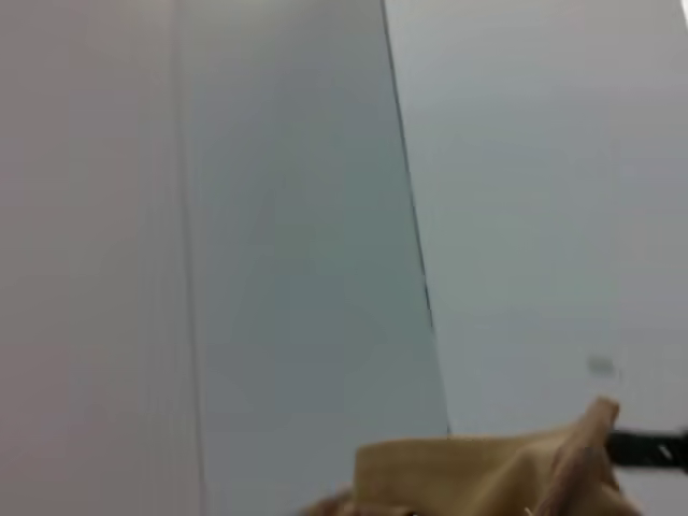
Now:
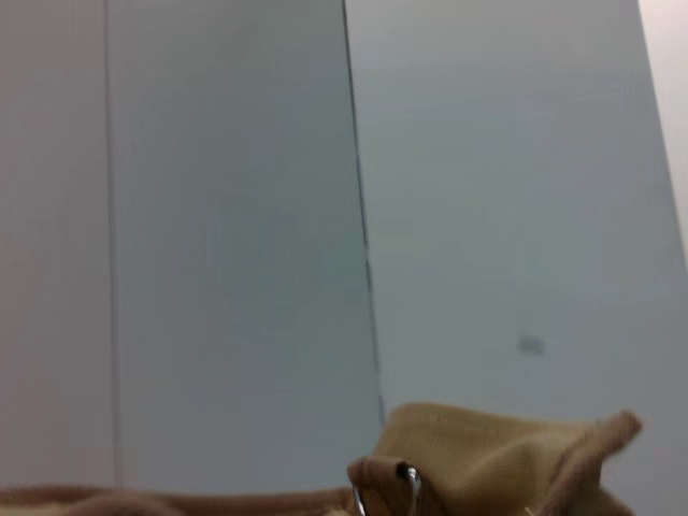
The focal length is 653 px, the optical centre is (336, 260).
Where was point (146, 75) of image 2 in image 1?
[214, 141]
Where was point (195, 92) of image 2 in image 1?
[258, 152]
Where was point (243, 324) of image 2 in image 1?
[319, 375]
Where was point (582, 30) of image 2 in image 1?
[630, 57]
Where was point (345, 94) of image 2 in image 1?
[395, 136]
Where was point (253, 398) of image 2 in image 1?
[334, 449]
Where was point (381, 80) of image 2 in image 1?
[428, 119]
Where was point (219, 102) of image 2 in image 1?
[281, 158]
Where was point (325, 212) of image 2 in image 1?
[385, 255]
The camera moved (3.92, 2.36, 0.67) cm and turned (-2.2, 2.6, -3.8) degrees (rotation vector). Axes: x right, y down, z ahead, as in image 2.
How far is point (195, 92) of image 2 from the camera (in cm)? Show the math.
Match in image 1: (258, 152)
Lens distortion: small
Without the rotation = (258, 152) rotated by (2.2, -2.6, 3.8) degrees = (235, 119)
Disparity in x = 235 - 195 = 40 px
Pixels from centre = 235 - 336 = -101 px
Depth = (focal length × move right - pixels from centre × move ahead) / disparity = (653 × 3.92 - (-101) × 0.67) / 40 = (2559.76 - (-67.67)) / 40 = 2627.43 / 40 = 65.7 cm
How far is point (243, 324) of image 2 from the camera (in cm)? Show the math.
Match in image 1: (319, 375)
Lens distortion: small
Without the rotation = (319, 375) rotated by (2.2, -2.6, 3.8) degrees = (283, 347)
Disparity in x = 283 - 243 = 40 px
Pixels from centre = 283 - 336 = -53 px
Depth = (focal length × move right - pixels from centre × move ahead) / disparity = (653 × 3.92 - (-53) × 0.67) / 40 = (2559.76 - (-35.51)) / 40 = 2595.27 / 40 = 64.9 cm
